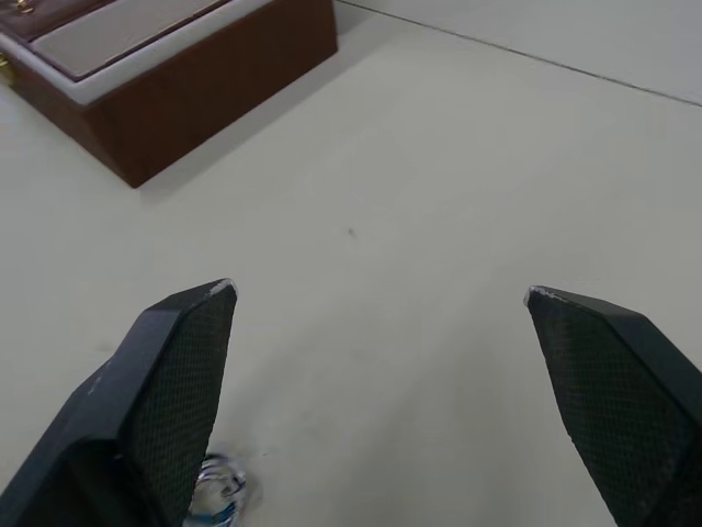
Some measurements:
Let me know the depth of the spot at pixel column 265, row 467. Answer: The spot at pixel column 265, row 467 sits about 140 mm away.
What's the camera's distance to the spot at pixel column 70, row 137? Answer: It's 255 mm away.
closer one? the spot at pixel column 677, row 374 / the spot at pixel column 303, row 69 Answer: I'd say the spot at pixel column 677, row 374.
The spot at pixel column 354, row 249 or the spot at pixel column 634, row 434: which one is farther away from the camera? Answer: The spot at pixel column 354, row 249 is more distant.
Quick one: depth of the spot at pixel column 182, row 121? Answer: The depth is 237 mm.
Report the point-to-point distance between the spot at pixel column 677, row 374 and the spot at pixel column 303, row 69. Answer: My estimate is 272 mm.
